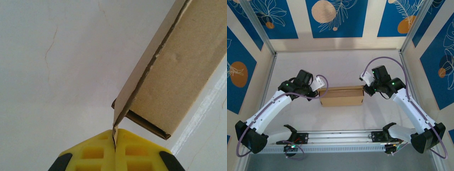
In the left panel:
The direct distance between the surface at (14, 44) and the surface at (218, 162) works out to 47.3 cm.
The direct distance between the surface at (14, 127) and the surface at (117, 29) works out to 30.7 cm.
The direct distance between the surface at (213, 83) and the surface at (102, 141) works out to 25.1 cm.
